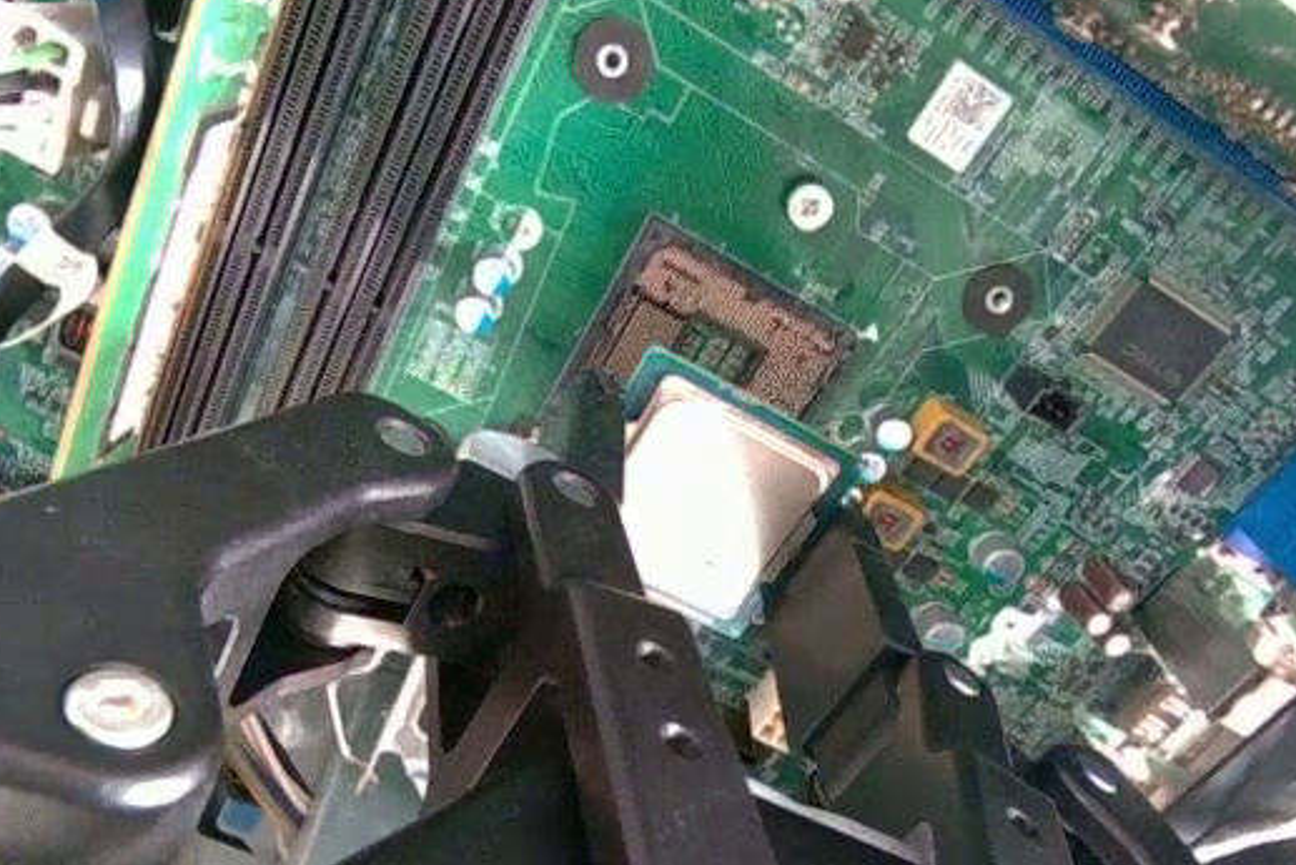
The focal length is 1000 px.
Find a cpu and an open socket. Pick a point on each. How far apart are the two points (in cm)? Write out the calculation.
Cpu: pixel (713, 492), depth ≈ 15.0 cm
Open socket: pixel (718, 302), depth ≈ 16.8 cm
Offset across the image ≈ 3.4 cm
Depth offset = 16.8 - 15.0 = 1.8 cm
Total distance = sqrt(offset across the image^2 + depth offset^2) = sqrt(3.4^2 + 1.8^2) = 3.8 cm
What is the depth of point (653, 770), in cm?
7.5
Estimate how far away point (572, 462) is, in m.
0.12
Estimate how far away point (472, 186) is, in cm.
16.1
